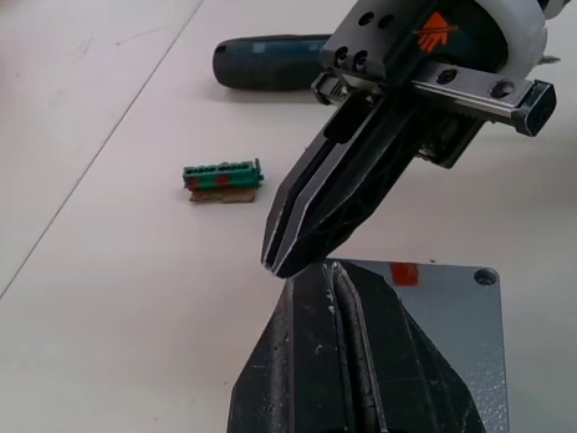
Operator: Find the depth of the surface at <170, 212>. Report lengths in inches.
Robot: Maybe 11.9 in.
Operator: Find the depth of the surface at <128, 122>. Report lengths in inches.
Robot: Maybe 14.9 in.
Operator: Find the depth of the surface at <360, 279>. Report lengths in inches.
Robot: Maybe 3.2 in.
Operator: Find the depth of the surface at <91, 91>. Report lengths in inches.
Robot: Maybe 16.6 in.
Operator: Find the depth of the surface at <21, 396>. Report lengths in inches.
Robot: Maybe 9.1 in.
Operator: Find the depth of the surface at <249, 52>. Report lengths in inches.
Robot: Maybe 14.0 in.
